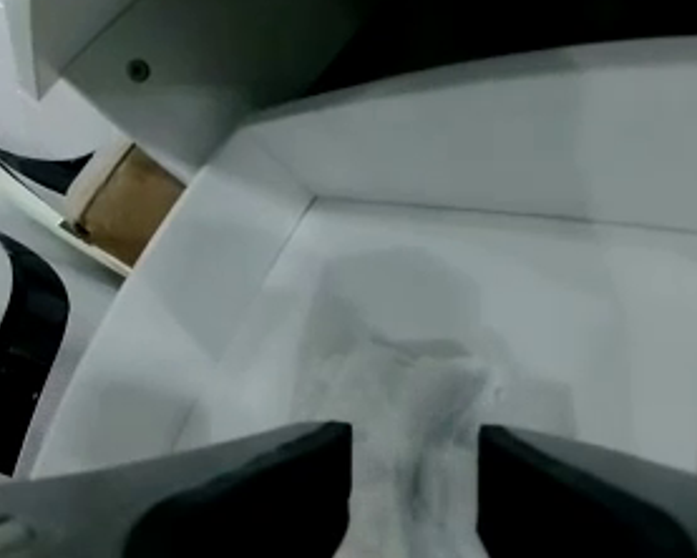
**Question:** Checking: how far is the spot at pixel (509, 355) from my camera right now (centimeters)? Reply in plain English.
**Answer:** The spot at pixel (509, 355) sits about 15.9 cm away.

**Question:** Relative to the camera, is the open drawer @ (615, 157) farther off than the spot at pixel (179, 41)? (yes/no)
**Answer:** no

